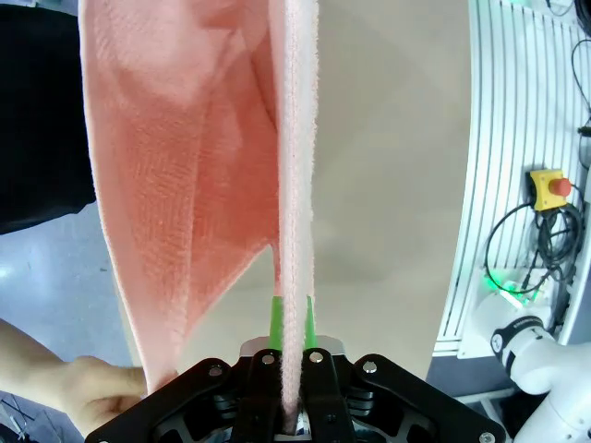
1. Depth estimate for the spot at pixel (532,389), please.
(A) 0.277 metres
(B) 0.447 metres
(B) 0.447 metres
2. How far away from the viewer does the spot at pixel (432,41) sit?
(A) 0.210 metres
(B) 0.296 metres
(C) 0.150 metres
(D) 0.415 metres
(D) 0.415 metres
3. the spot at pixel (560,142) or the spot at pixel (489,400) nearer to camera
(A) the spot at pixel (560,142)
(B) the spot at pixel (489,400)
(A) the spot at pixel (560,142)
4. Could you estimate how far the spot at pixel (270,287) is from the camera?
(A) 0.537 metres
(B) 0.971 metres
(A) 0.537 metres
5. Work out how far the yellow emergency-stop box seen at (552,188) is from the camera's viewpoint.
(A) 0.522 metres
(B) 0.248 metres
(A) 0.522 metres
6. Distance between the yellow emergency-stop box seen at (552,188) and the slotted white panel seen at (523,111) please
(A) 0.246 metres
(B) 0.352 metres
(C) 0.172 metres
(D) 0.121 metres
(C) 0.172 metres
